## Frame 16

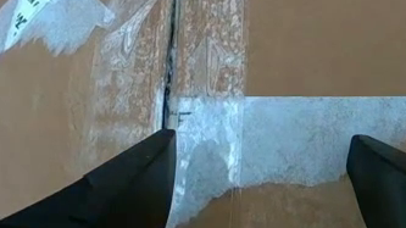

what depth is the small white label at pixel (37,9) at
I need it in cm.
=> about 13.8 cm
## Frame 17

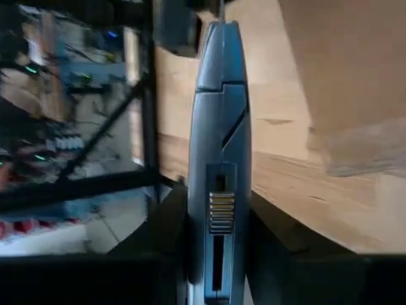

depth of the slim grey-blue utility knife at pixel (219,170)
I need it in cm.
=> about 7.9 cm
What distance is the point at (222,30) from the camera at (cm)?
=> about 7.8 cm
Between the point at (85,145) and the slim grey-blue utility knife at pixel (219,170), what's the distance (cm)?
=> about 51.1 cm
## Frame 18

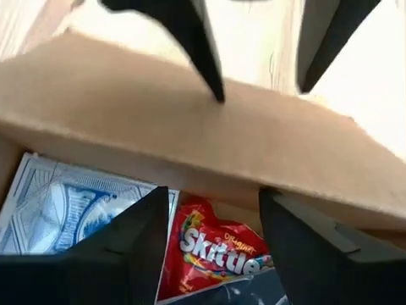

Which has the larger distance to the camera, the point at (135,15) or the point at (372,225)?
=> the point at (135,15)
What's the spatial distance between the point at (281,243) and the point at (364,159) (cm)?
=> about 7.6 cm
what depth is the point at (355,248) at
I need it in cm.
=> about 6.2 cm
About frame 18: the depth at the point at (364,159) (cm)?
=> about 13.7 cm
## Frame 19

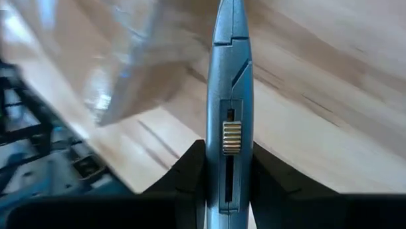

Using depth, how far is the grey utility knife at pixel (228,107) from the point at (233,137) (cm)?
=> about 1.1 cm
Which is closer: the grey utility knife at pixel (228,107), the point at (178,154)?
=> the grey utility knife at pixel (228,107)
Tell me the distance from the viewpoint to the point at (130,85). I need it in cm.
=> about 30.2 cm
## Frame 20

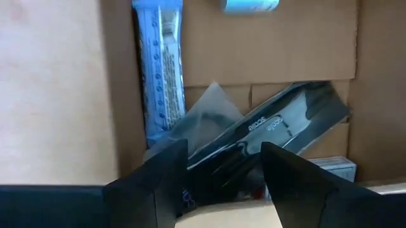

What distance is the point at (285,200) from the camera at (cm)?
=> about 7.7 cm
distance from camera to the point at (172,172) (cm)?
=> about 7.3 cm
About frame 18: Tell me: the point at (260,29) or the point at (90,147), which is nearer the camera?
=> the point at (90,147)
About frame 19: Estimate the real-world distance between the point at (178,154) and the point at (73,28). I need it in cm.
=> about 25.6 cm
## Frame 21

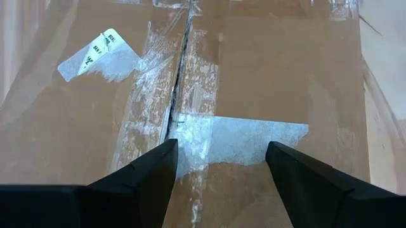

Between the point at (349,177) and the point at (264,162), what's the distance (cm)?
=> about 4.8 cm
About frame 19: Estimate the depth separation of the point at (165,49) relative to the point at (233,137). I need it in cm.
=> about 17.2 cm
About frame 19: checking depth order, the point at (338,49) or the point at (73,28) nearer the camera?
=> the point at (338,49)
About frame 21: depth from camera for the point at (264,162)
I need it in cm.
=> about 11.3 cm
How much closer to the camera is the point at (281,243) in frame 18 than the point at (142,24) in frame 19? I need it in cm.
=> 16.9 cm
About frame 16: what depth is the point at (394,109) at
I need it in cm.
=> about 10.9 cm
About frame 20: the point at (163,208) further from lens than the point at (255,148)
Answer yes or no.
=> no
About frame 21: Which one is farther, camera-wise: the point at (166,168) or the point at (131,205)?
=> the point at (166,168)
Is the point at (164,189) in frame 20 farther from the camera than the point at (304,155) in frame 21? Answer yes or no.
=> no
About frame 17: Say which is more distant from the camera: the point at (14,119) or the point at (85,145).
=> the point at (14,119)
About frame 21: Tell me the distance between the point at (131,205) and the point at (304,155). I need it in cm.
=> about 6.8 cm
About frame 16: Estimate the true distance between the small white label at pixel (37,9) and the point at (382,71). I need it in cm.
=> about 11.5 cm
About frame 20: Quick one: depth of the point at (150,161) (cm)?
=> about 7.7 cm
